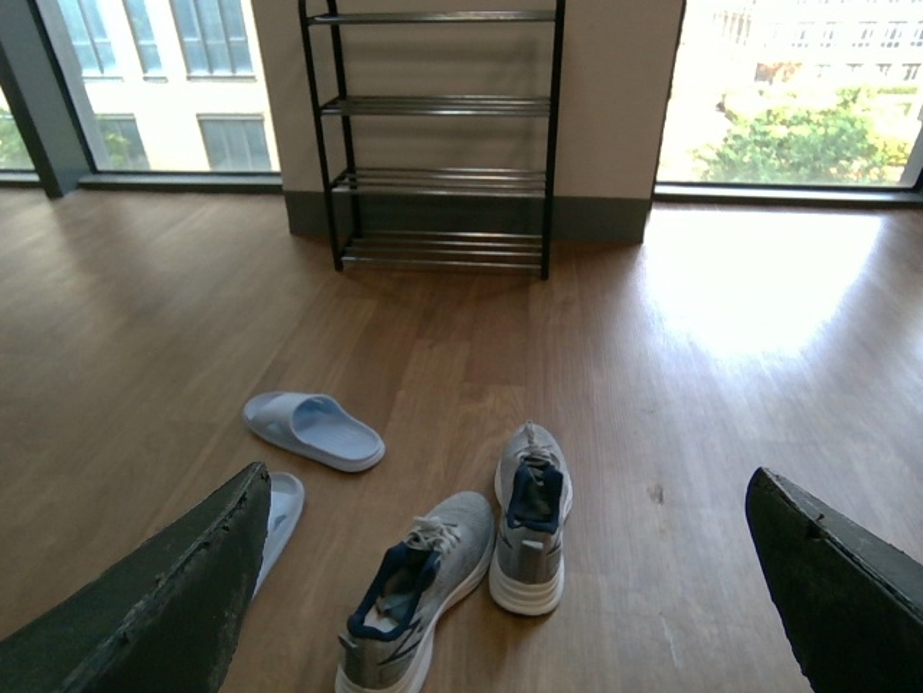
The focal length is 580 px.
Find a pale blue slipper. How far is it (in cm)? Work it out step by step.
Position in the image: (309, 425)
Endpoints: (304, 455), (327, 396)
Size in pixels = sqrt((327 - 304)**2 + (455 - 396)**2) = 63 px
True size ~ 9.3 cm
Depth = focal length * true size / size in pixels = 580 * 9.3 / 63 = 85.6 cm
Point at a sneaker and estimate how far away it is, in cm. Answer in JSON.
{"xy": [534, 490], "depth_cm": 62.6}
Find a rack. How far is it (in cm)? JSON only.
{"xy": [521, 249], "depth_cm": 145.3}
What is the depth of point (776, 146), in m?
1.752
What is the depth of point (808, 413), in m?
0.899
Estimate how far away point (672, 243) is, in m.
1.495
